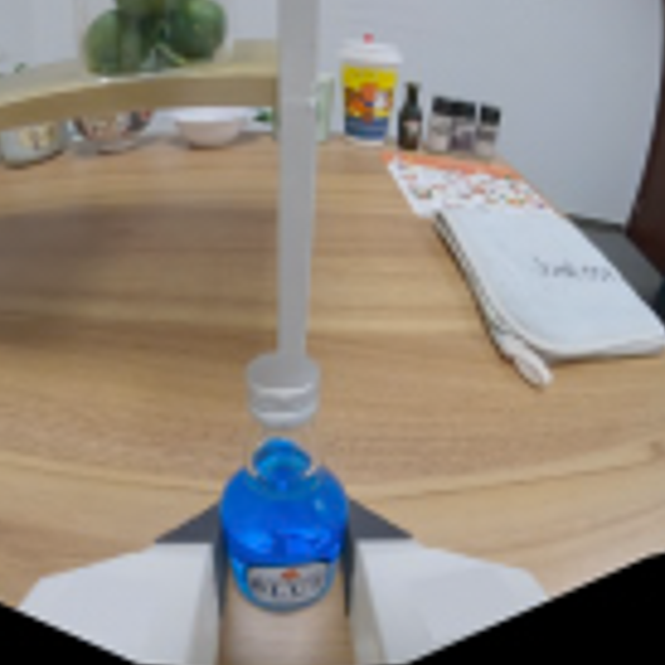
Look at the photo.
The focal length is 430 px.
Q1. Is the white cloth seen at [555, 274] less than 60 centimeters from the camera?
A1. yes

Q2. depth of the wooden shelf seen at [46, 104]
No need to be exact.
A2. 10 centimeters

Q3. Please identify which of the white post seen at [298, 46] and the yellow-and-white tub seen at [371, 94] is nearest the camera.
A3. the white post

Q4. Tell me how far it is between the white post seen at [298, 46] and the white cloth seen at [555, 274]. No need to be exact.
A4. 29 centimeters

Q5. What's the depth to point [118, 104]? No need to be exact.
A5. 11 centimeters

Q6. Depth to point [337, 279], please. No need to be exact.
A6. 31 centimeters

